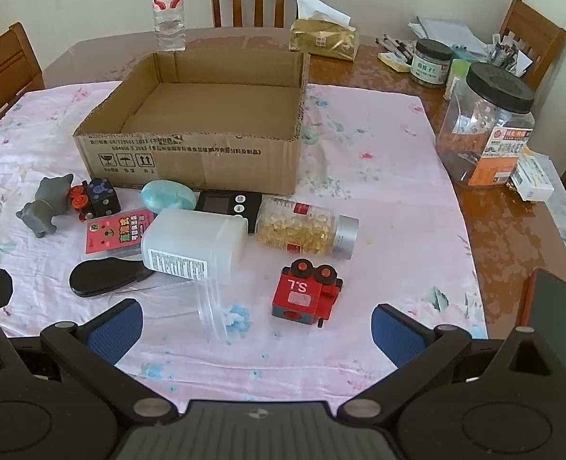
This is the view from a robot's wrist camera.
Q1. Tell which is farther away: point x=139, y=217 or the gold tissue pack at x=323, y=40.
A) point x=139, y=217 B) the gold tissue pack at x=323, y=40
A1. B

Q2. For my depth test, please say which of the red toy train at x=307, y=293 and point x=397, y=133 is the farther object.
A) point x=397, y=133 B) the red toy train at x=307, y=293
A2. A

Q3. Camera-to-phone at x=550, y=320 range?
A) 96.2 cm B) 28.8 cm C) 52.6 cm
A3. B

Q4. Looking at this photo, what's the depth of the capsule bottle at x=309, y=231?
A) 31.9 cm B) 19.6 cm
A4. A

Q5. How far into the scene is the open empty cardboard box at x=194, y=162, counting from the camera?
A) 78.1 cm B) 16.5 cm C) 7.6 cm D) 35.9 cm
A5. D

